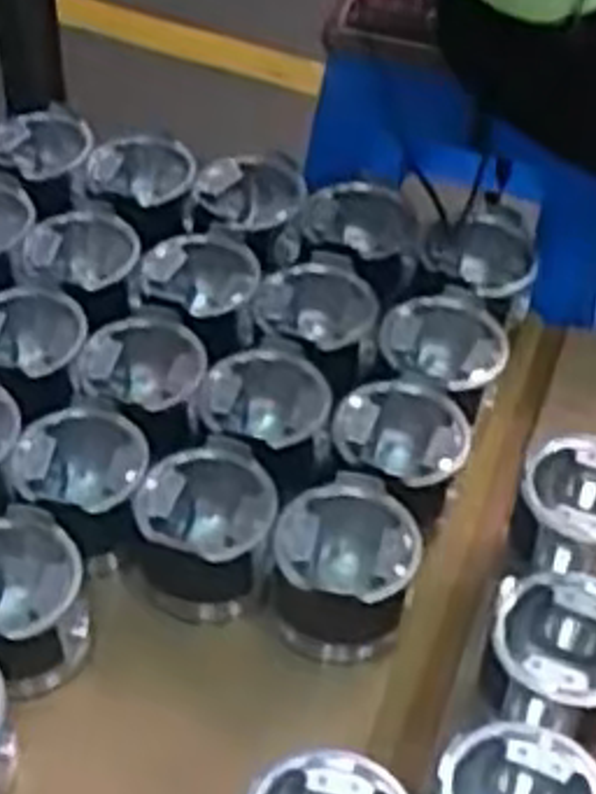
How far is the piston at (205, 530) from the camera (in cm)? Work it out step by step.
Edge pixels: (214, 439), (214, 621)
Actual span ~ 13.2 cm
Span in the image = 621 - 439 = 182 px
Focal length ~ 1300 px
Distance from the camera = focal length * actual span / span in the image = 1300 * 13.2 / 182 = 94.3 cm
